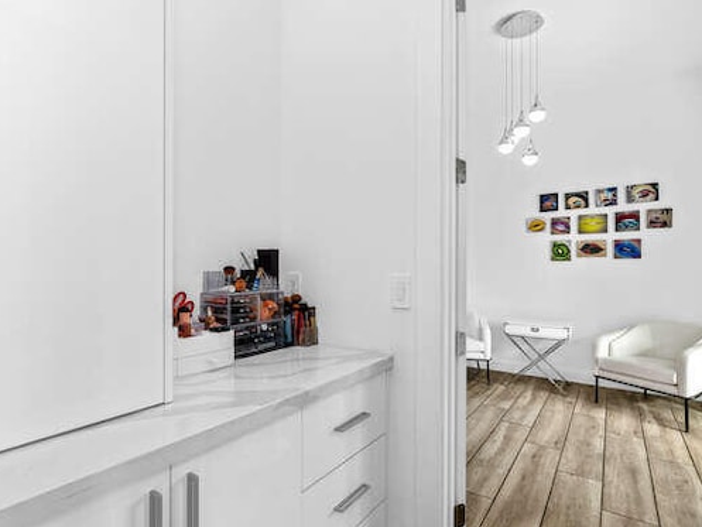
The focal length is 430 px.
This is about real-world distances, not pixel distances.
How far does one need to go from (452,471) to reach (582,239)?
12.1 feet

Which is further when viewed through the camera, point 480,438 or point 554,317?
point 554,317

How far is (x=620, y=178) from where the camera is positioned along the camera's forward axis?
432 cm

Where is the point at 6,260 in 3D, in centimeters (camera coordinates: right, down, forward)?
(-65, 0, 78)

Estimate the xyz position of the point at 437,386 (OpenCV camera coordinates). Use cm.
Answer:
(30, 43, 151)

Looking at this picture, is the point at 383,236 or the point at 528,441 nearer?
the point at 383,236

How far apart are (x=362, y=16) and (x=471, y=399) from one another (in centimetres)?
330

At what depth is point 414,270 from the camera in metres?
1.57

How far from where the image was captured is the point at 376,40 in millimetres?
1710

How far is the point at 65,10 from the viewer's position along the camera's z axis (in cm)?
90

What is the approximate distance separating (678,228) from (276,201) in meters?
3.92

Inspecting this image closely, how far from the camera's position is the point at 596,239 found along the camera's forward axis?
4427mm

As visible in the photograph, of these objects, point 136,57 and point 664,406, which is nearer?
point 136,57

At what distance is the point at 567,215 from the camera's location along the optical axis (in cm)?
457

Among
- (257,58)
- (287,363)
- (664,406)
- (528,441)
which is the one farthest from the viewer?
(664,406)

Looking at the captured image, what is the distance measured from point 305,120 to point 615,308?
3851 millimetres

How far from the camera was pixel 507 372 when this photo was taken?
16.0 ft

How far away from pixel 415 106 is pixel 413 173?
0.24 metres

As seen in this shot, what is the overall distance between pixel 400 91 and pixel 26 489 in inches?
61.5

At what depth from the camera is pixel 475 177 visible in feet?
16.8

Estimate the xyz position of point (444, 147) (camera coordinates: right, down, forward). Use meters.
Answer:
(0.32, -0.40, 1.54)

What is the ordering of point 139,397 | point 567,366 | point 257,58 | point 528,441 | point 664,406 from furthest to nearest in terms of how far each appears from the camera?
point 567,366 → point 664,406 → point 528,441 → point 257,58 → point 139,397

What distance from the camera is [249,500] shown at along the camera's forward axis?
999mm
